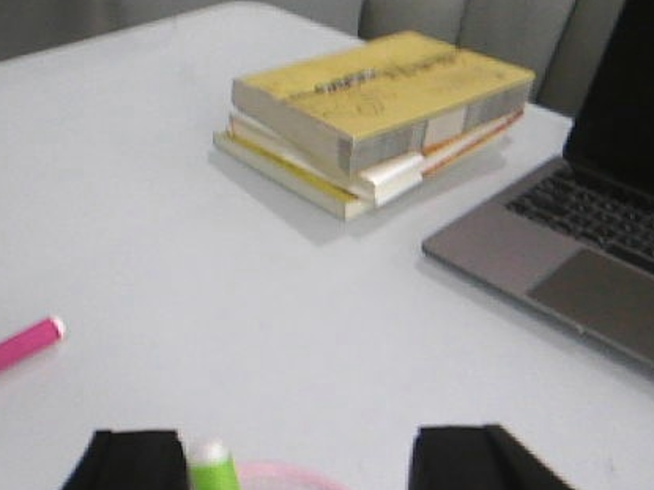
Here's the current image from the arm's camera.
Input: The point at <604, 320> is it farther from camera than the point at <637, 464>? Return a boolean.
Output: true
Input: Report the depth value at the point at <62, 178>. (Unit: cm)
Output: 59.8 cm
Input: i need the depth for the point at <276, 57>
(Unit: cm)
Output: 83.4 cm
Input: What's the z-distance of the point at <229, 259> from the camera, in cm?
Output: 53.3 cm
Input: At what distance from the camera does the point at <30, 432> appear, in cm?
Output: 39.5 cm
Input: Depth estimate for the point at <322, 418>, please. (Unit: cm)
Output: 42.5 cm
